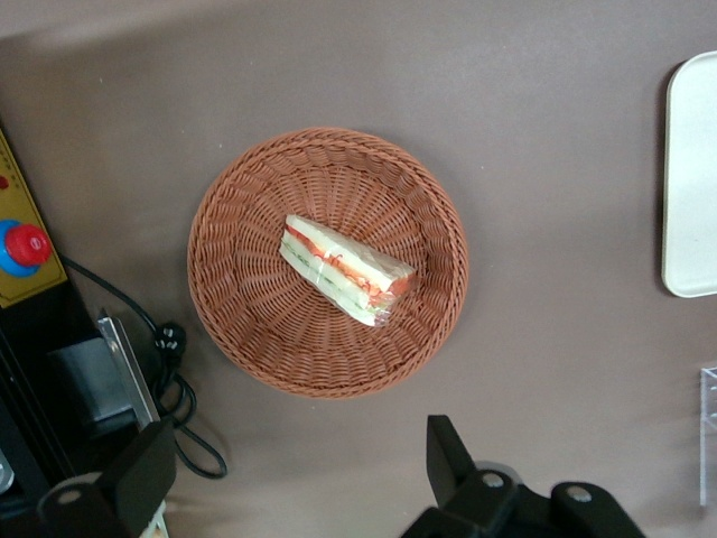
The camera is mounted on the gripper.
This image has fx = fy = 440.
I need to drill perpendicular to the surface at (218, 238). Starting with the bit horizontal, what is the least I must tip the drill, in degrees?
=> approx. 30°
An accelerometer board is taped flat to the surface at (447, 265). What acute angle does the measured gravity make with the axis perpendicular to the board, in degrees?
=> approx. 57°
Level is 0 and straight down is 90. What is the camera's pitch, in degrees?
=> approx. 76°
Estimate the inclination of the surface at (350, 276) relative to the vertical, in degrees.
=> approx. 46°
